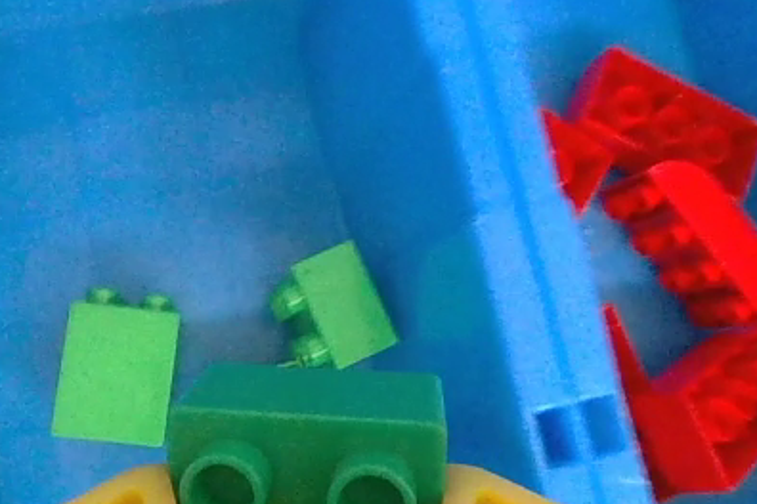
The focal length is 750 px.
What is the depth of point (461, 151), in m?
0.156
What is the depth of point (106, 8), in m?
0.256
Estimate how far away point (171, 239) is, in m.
0.254
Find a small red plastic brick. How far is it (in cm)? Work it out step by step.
Pixel: (643, 111)
Endpoints: (579, 87), (751, 175)
Apparent span = sqrt((751 - 579)^2 + (175 - 87)^2) = 193 px
Physical span: about 6.7 cm
Depth = focal length * physical span / apparent span = 750 * 6.7 / 193 = 26.0 cm
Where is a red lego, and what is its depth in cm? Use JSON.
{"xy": [719, 407], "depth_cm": 23.1}
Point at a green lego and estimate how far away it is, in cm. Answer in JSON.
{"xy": [308, 472], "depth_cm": 8.3}
